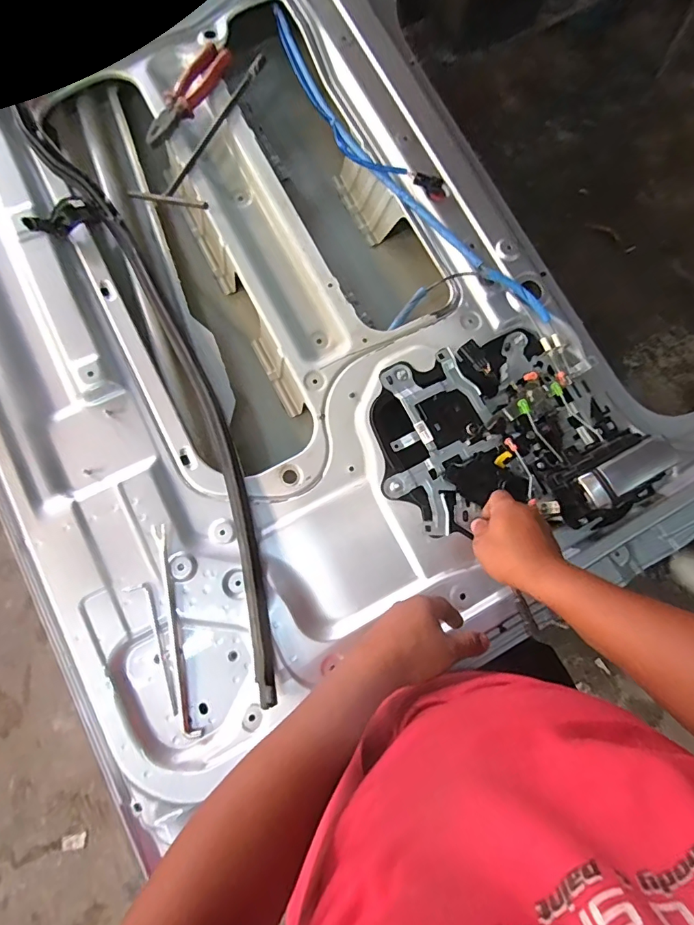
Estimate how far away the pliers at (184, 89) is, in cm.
69.6
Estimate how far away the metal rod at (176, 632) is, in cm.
55.1
